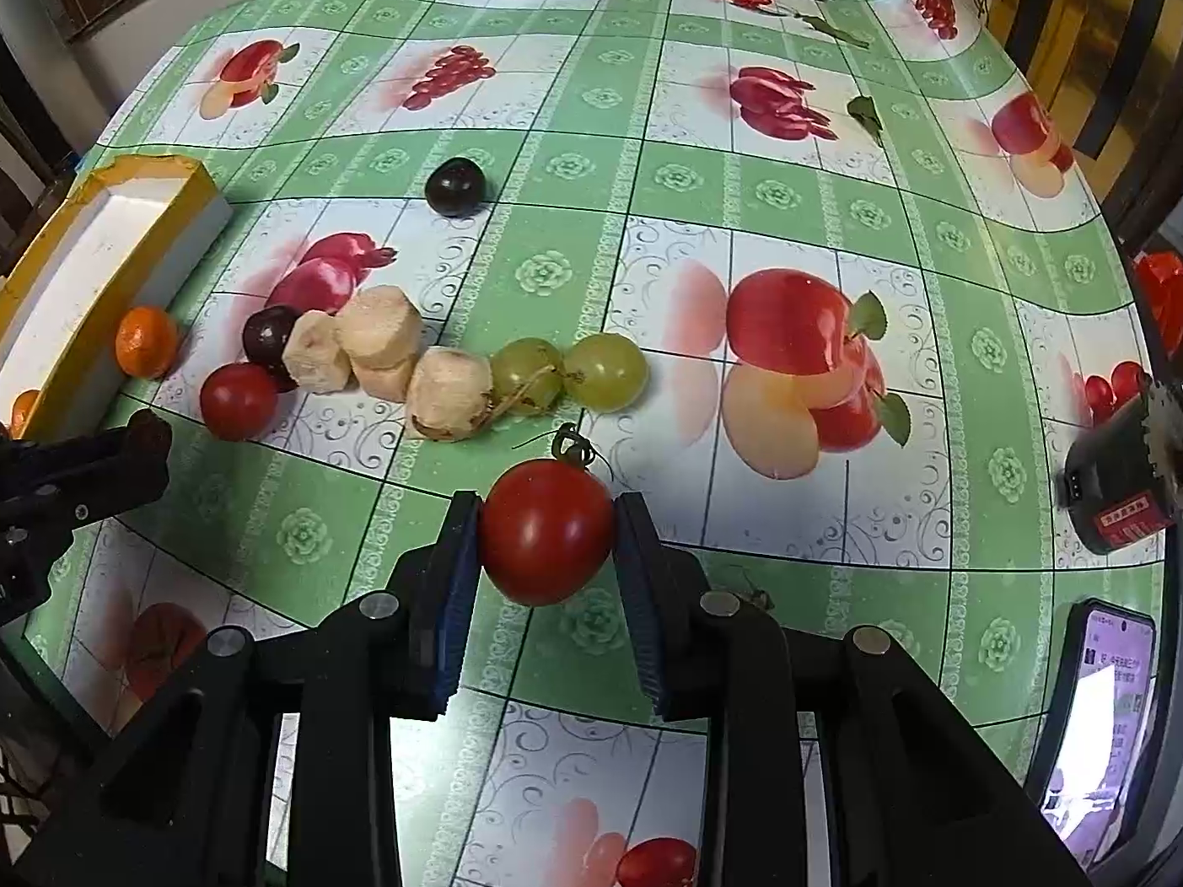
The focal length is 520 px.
### Horizontally in the camera view, the space between the red tomato at column 546, row 522 and the orange at column 148, row 335 lies on which side of the red tomato at column 546, row 522, right or left?
left

### Which would a tape measure from the camera show a smaller reading for, the orange at column 148, row 335 or the red tomato at column 546, row 522?
the red tomato

### Is it false that the orange at column 148, row 335 sits right of the photo's centre?
yes

### Which direction should the red tomato at column 546, row 522 be pushed, toward the camera or away from the camera, so it ends up the same distance from the lens as the orange at column 148, row 335?
away from the camera

